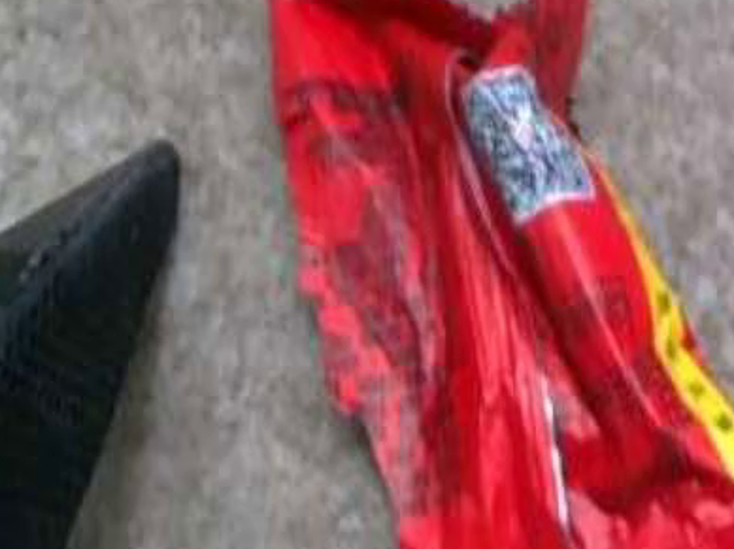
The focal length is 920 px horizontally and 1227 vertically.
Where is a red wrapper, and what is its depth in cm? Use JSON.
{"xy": [595, 523], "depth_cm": 10.0}
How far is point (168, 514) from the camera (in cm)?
11.5
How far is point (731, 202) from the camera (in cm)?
13.6
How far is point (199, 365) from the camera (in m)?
0.122
